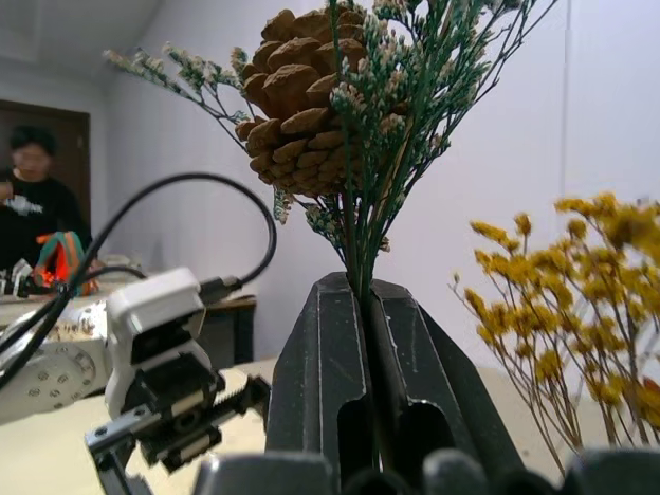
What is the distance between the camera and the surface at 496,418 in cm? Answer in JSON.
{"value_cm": 6.2}
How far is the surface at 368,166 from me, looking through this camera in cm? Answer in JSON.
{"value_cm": 8.7}
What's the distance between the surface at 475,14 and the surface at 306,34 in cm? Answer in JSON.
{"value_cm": 3.7}
